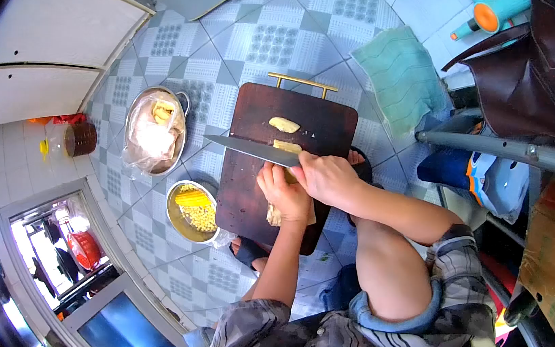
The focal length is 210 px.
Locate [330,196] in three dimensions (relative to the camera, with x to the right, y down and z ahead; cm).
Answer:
(8.8, 3.8, 33.6)

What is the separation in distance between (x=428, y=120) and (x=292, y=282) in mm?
578

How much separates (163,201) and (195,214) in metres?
0.17

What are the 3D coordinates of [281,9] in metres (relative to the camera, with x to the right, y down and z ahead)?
(0.010, -0.508, 0.502)

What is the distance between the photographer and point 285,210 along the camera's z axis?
40.5cm

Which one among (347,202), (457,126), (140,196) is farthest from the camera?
(140,196)

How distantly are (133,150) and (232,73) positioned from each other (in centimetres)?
43.2

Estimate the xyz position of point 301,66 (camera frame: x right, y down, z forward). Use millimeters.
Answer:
(66, -303, 536)

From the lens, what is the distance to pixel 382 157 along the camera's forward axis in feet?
1.79

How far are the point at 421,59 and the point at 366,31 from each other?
0.632 feet

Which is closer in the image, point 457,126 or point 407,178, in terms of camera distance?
point 457,126

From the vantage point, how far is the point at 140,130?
0.58 m

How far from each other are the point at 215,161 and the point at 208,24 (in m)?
0.48

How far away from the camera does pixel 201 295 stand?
0.83 metres

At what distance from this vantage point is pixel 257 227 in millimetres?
487

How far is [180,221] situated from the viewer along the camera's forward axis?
722 mm

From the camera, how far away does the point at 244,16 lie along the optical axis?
0.53m

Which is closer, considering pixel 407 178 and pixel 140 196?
pixel 407 178

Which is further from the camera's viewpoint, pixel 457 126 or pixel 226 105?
pixel 226 105

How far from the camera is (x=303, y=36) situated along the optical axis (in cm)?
51.2

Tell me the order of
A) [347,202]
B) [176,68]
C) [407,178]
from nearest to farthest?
1. [347,202]
2. [407,178]
3. [176,68]

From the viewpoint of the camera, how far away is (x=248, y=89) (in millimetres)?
416

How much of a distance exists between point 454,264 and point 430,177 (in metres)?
0.31
